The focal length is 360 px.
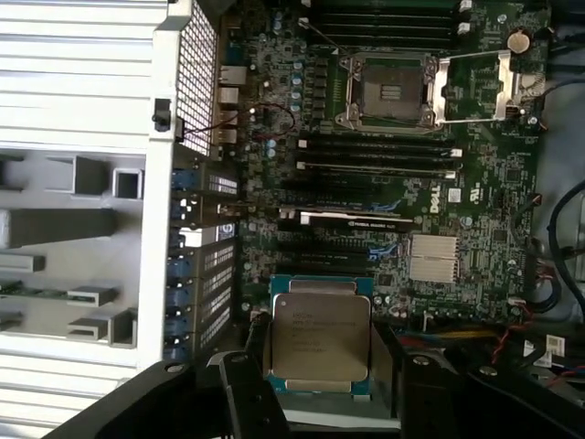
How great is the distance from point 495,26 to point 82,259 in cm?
48.7

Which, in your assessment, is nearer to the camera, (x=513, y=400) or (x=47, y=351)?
(x=513, y=400)

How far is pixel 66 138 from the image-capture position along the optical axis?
401 millimetres

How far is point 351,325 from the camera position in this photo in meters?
0.16

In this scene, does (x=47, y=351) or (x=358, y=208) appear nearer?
(x=358, y=208)

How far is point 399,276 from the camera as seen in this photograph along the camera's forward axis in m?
0.36

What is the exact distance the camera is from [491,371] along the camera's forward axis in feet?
0.34

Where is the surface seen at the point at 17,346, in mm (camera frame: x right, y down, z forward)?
(-322, 143, 418)

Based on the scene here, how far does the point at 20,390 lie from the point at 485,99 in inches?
23.68

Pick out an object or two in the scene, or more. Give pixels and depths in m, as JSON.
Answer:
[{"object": "cpu", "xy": [320, 339], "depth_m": 0.159}, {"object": "green motherboard", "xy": [475, 230], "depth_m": 0.350}]

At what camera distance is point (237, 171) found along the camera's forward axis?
1.179 feet

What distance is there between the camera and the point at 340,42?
351 mm

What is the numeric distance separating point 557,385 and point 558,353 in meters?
0.03

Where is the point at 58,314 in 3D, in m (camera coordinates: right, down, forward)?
(-0.264, 0.102, 0.403)

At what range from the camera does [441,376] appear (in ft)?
0.32

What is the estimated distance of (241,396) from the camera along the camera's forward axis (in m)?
0.09

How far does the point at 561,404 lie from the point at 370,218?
20.5 centimetres

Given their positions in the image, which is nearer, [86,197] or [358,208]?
[358,208]
